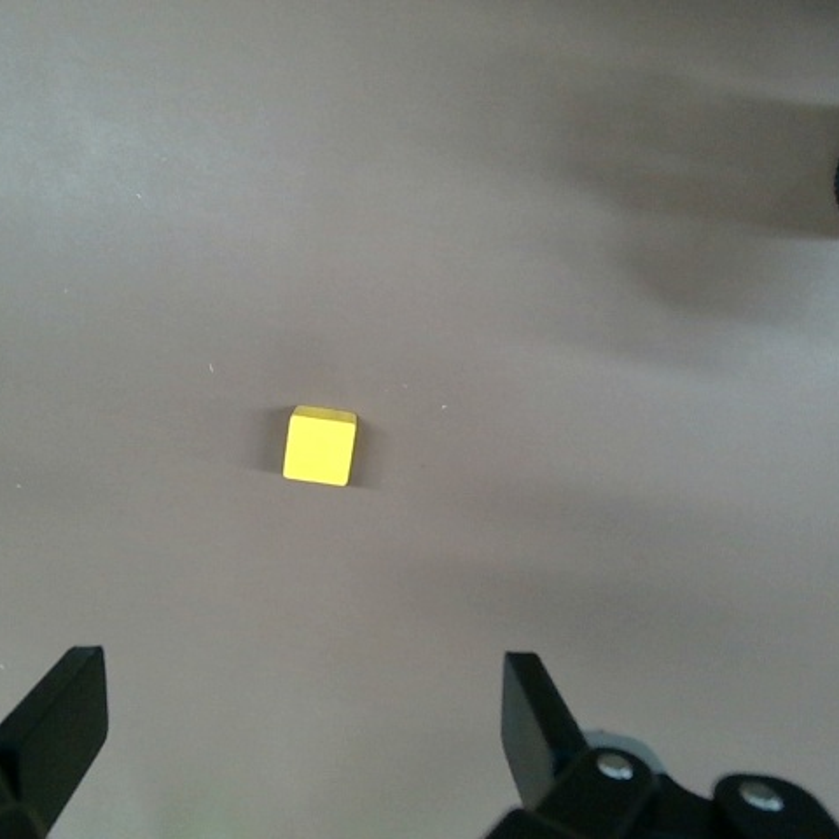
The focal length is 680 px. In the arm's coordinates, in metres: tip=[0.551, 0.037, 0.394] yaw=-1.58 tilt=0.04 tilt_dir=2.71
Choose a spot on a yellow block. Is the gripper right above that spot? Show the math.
Yellow block: pixel (322, 432)
Where the gripper would land: (344, 430)
Error right in the picture ≈ -0.016 m
Error up in the picture ≈ -0.002 m
Picture right, in the arm's axes = (cos(yaw), sin(yaw)) = (cos(-1.58), sin(-1.58)) = (-0.009, -1.000)
Picture up, in the arm's axes = (-sin(yaw), cos(yaw)) = (1.000, -0.009)
Move = error right · picture right + error up · picture up = -0.016 · (-0.009, -1.000) + (-0.002) · (1.000, -0.009) = (-0.002, 0.016) m
Target = tip + move = (0.551, 0.037) + (-0.002, 0.016) = (0.549, 0.053) m
Distance to move = √((-0.002)² + 0.016²) = 0.016 m
Lined up (within 0.02 m)? 0.016 < 0.02, so yes
